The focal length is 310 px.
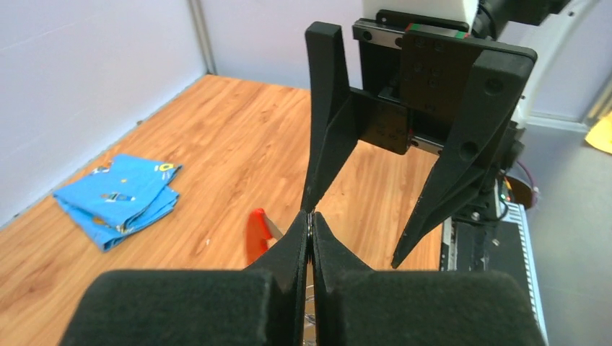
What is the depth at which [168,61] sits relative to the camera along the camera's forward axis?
0.831 m

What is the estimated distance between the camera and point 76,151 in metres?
0.649

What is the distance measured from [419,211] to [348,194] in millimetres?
402

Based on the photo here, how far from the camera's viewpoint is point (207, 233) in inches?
20.34

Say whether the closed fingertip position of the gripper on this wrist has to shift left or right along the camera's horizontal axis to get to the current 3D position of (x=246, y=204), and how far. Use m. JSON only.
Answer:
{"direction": "left", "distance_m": 0.116}

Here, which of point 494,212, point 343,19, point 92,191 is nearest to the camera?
point 494,212

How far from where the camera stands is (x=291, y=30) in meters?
0.827

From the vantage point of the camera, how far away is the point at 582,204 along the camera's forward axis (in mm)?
541

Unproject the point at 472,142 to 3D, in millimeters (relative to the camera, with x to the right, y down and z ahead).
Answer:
(79, -17, 153)

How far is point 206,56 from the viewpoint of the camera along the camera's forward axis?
953mm

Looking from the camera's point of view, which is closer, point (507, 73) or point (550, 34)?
point (507, 73)

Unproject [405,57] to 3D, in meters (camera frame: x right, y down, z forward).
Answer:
(0.050, -0.063, 0.165)

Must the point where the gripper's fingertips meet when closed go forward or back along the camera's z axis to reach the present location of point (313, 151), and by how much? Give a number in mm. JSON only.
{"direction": "forward", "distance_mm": 51}

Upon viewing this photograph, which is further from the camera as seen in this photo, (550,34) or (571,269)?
(571,269)

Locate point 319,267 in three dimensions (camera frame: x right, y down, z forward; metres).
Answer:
(0.002, 0.024, 0.082)

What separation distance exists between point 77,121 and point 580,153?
3.435 feet

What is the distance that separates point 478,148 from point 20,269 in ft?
2.093

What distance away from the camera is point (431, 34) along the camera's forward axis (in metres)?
0.150

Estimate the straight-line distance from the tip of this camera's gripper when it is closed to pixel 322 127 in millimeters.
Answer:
67

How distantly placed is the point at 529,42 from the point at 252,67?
720 millimetres

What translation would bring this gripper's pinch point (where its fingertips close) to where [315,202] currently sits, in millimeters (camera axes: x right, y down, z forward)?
(3, -1, 63)

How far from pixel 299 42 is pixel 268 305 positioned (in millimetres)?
888

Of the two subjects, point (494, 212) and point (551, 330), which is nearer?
point (551, 330)

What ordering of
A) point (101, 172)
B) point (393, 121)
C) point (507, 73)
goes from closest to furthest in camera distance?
point (507, 73), point (393, 121), point (101, 172)

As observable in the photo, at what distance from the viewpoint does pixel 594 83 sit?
0.670 meters

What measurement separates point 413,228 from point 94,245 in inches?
20.98

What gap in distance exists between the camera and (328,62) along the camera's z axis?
17.7 cm
